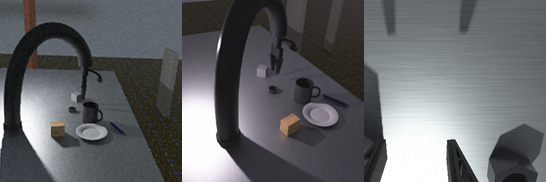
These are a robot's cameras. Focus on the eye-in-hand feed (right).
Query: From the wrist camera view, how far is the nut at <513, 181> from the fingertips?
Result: about 12.2 centimetres
